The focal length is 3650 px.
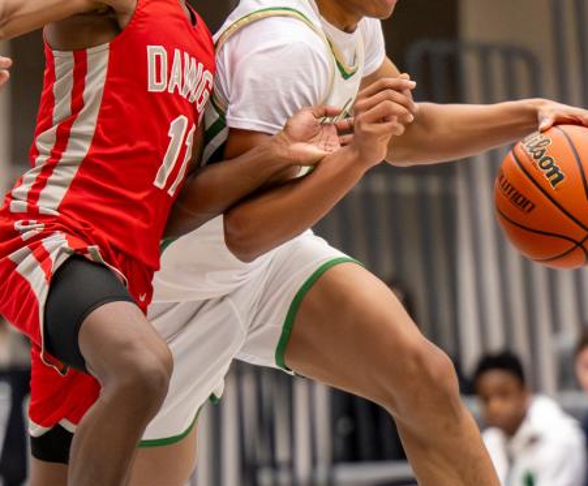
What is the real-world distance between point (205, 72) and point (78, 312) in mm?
692

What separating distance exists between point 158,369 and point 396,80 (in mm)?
805

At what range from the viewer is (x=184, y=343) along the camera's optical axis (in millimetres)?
7117

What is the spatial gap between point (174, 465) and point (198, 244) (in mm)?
640

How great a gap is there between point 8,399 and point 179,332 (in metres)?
9.30

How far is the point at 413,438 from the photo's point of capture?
6.99 meters

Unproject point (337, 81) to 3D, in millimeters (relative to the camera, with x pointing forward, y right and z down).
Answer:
(6994, 82, -309)

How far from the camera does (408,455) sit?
23.3 ft

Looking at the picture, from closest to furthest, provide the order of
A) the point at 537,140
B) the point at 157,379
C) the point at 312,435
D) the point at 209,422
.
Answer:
the point at 157,379 → the point at 537,140 → the point at 312,435 → the point at 209,422

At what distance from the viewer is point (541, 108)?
7.40 meters

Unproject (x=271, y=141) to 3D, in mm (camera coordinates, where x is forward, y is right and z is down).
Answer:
(6641, -40, -185)

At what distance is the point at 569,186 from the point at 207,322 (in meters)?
0.76

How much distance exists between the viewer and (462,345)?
70.5 ft

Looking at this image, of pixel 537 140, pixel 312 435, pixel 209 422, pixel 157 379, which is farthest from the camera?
pixel 209 422

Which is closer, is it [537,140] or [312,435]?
[537,140]

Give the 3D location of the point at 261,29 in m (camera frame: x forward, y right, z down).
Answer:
(6.87, -0.06, -0.40)

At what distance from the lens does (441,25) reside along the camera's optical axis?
21686 millimetres

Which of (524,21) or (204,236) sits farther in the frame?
(524,21)

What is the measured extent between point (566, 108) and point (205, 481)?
1273 cm

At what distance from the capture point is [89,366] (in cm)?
636

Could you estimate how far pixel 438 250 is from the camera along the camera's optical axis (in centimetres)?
2106

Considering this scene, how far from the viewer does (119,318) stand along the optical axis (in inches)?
247

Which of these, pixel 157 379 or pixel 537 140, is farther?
pixel 537 140
